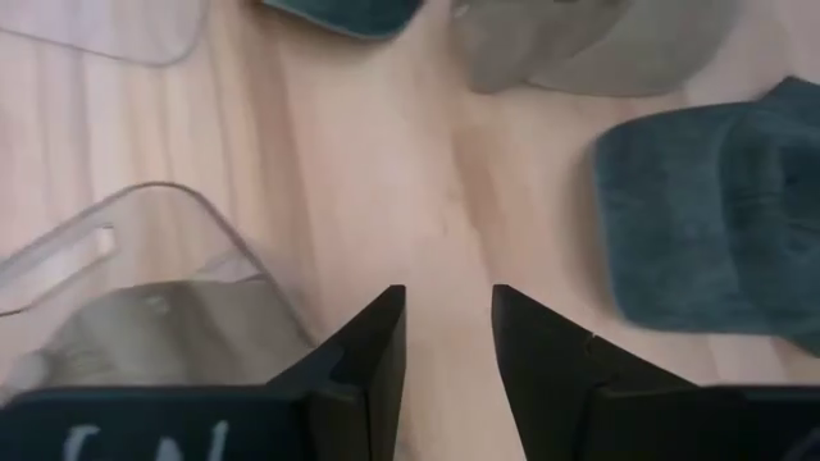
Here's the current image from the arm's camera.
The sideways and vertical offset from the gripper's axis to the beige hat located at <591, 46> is 11.6 cm to the right and 8.2 cm up.
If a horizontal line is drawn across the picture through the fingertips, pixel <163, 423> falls below it.
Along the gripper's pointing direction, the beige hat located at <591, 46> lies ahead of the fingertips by 22.6 cm.
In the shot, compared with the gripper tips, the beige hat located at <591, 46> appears higher.
